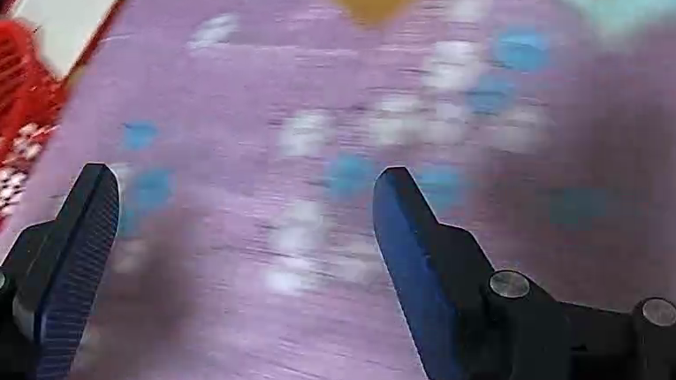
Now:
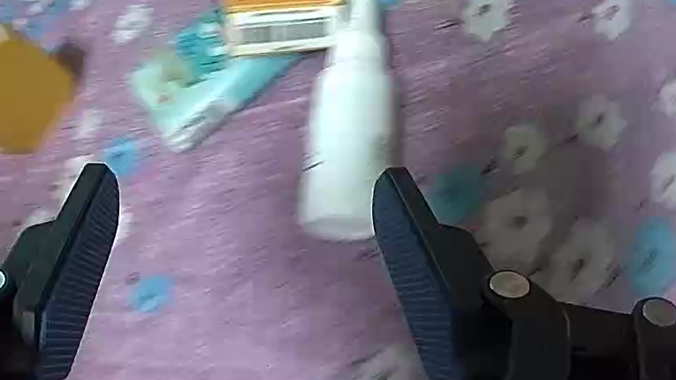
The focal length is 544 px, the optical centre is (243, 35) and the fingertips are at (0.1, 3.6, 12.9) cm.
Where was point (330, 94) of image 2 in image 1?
out of view
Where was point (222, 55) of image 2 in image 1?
out of view
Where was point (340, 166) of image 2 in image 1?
out of view
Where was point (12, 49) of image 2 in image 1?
out of view
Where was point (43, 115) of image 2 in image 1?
out of view
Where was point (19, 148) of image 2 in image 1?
[373, 21]
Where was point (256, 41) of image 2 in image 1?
out of view
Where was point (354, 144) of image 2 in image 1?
out of view
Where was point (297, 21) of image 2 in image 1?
out of view
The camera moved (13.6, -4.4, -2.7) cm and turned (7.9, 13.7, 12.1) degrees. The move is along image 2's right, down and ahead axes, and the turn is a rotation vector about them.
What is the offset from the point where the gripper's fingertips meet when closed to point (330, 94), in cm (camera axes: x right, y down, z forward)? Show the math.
Match in image 1: out of view, so can't triangulate
Depth ≈ 19.7 cm
Right of the camera = (x − centre x) × depth / focal length = (330 − 243) × 19.7 / 544 = 3.2 cm
Down from the camera = (y − centre y) × depth / focal length = (94 − 35) × 19.7 / 544 = 2.1 cm
From the fingertips = (right, down, depth) − fingertips = (3.2, 2.1, 19.7) − (0.1, 3.6, 12.9) = (3.1, -1.5, 6.8) cm
Between the fingers? no
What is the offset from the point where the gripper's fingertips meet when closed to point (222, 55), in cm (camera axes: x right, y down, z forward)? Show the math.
Match in image 1: out of view, so can't triangulate
Depth ≈ 25.1 cm
Right of the camera = (x − centre x) × depth / focal length = (222 − 243) × 25.1 / 544 = -1.0 cm
Down from the camera = (y − centre y) × depth / focal length = (55 − 35) × 25.1 / 544 = 0.9 cm
From the fingertips = (right, down, depth) − fingertips = (-1.0, 0.9, 25.1) − (0.1, 3.6, 12.9) = (-1.1, -2.7, 12.2) cm
Between the fingers? no
